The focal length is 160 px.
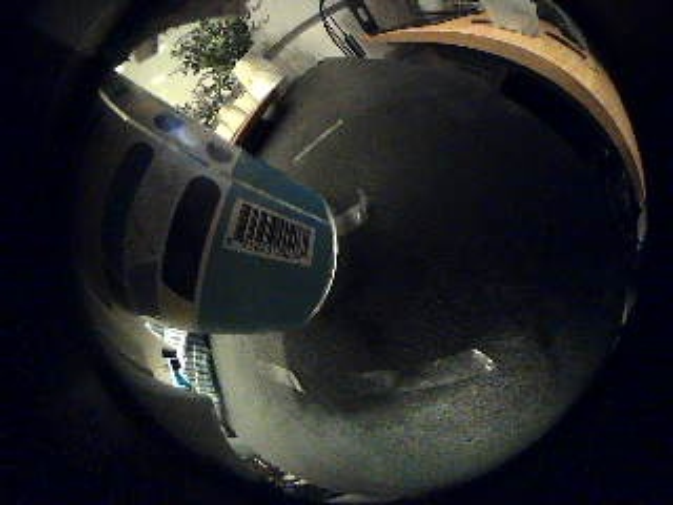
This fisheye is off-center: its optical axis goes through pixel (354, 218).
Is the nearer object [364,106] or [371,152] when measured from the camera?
[371,152]

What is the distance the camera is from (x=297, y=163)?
0.399 ft

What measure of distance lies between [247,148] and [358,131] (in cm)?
25.1

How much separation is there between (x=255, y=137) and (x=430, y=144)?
12.36 inches

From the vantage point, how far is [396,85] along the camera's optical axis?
95 mm

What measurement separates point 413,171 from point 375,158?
0.022 metres

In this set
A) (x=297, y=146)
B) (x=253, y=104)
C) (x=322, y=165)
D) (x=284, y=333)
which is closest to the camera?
(x=284, y=333)

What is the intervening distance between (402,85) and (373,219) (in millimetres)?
101

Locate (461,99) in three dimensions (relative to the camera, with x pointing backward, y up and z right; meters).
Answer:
(-0.062, 0.059, 0.055)

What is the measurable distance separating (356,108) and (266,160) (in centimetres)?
13.1

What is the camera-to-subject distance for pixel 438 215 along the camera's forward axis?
5.1cm

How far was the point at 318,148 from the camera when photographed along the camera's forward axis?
0.112 metres

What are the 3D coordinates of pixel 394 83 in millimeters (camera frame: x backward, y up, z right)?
(-98, 99, 29)

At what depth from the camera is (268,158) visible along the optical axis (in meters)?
0.172

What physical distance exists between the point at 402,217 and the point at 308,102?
220mm

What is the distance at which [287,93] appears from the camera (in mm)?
349

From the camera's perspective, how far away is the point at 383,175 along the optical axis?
0.071 metres

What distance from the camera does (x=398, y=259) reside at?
0.053 metres

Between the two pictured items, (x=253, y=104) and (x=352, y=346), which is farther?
(x=253, y=104)

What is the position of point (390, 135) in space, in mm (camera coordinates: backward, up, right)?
(-78, 41, 18)

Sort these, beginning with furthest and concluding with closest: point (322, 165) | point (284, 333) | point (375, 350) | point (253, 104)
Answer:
1. point (253, 104)
2. point (322, 165)
3. point (284, 333)
4. point (375, 350)

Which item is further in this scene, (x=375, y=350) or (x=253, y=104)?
(x=253, y=104)

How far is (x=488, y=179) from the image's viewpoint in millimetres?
45
